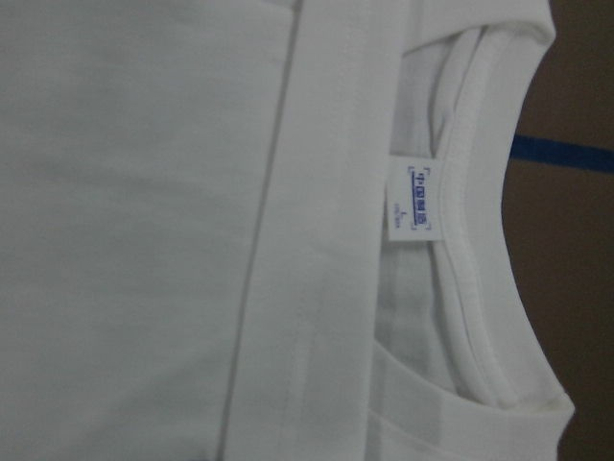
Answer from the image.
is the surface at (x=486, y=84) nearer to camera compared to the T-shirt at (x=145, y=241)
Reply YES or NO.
NO
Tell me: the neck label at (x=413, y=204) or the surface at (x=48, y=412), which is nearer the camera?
Should be the surface at (x=48, y=412).
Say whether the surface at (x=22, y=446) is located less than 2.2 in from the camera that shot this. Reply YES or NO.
NO
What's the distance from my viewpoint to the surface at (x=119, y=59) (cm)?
Its depth is about 13.7 cm.
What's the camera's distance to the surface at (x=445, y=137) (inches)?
It's roughly 6.5 in from the lens.
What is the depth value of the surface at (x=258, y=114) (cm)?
It's 14.6 cm away.
